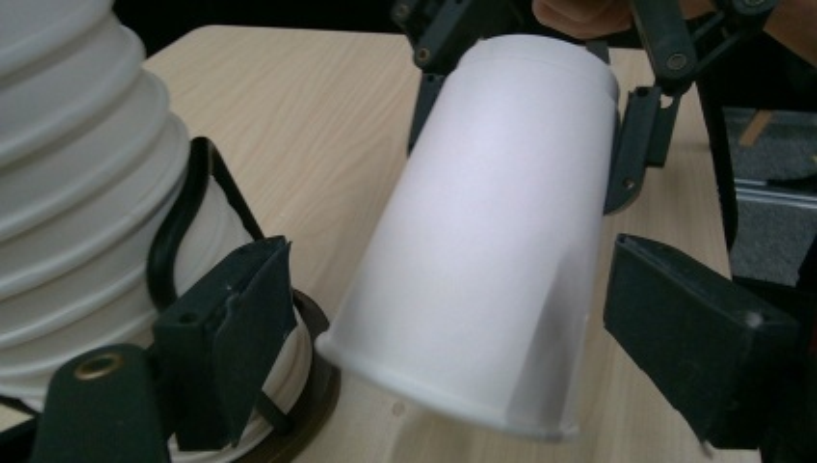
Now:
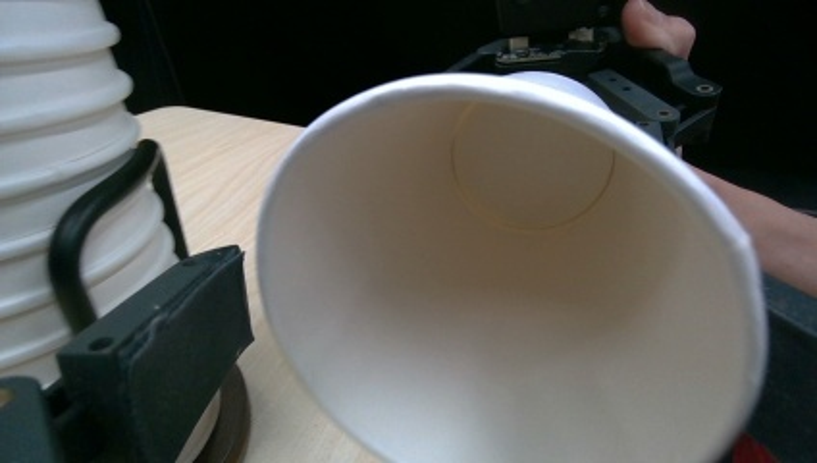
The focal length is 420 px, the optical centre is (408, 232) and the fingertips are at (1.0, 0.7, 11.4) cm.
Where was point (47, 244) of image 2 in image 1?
[145, 275]
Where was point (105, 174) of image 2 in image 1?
[172, 196]
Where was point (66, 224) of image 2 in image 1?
[155, 256]
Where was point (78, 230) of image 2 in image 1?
[166, 258]
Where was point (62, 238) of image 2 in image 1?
[155, 268]
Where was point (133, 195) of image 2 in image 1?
[201, 201]
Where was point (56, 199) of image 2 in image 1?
[141, 235]
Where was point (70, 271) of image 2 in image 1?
[167, 289]
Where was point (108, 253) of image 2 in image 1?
[194, 260]
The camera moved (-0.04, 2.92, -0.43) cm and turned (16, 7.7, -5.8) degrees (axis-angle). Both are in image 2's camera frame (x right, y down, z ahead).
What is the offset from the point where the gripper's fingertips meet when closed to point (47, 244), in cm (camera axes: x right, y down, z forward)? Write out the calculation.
In image 1: (145, 275)
Lens distortion: small
Corrected for the turn = (145, 275) rotated by (-16, -7.7, 5.8) degrees = (27, 376)
Parallax in y = 376 - 244 = 132 px
Pixels from centre = 376 - 232 = 144 px
Depth = (focal length * move down - pixels from centre * move ahead) / parallax = (420 * 2.92 - 144 * (-0.43)) / 132 = (1226.4 - (-61.92)) / 132 = 1288.32 / 132 = 9.8 cm
Right of the camera = (x - centre x) * depth / focal length = (47 - 408) * 9.8 / 420 = -8.4 cm
Down from the camera = (y - centre y) * depth / focal length = (244 - 232) * 9.8 / 420 = 0.3 cm
From the fingertips = (right, down, depth) - fingertips = (-8.4, 0.3, 9.8) - (1.0, 0.7, 11.4) = (-9.4, -0.4, -1.6) cm
Between the fingers? no
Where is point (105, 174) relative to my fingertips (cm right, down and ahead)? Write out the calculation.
In image 1: (172, 196)
Lens distortion: small
Corrected for the turn = (172, 196) rotated by (-16, -7.7, 5.8) degrees = (88, 287)
Parallax in y = 287 - 174 = 113 px
Pixels from centre = 287 - 232 = 55 px
Depth = (focal length * move down - pixels from centre * move ahead) / parallax = (420 * 2.92 - 55 * (-0.43)) / 113 = (1226.4 - (-23.65)) / 113 = 1250.05 / 113 = 11.1 cm
Right of the camera = (x - centre x) * depth / focal length = (105 - 408) * 11.1 / 420 = -8.0 cm
Down from the camera = (y - centre y) * depth / focal length = (174 - 232) * 11.1 / 420 = -1.5 cm
From the fingertips = (right, down, depth) - fingertips = (-8.0, -1.5, 11.1) - (1.0, 0.7, 11.4) = (-9.0, -2.2, -0.3) cm
Between the fingers? no
